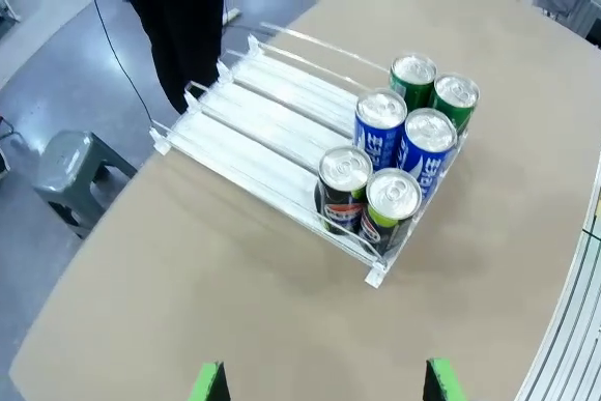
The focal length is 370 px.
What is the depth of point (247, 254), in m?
0.454
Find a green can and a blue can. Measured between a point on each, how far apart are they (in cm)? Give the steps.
Green can: at (413, 69), depth ≈ 36.9 cm
Blue can: at (381, 111), depth ≈ 35.0 cm
Difference in the image plane ≈ 7.3 cm
Depth difference = 36.9 − 35.0 = 1.9 cm
Distance = √(difference in the image plane² + depth difference²) = √(7.3² + 1.9²) = 7.5 cm
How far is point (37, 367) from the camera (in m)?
0.403
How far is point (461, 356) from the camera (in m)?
0.410
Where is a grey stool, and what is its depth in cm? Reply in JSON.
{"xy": [75, 160], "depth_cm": 107.8}
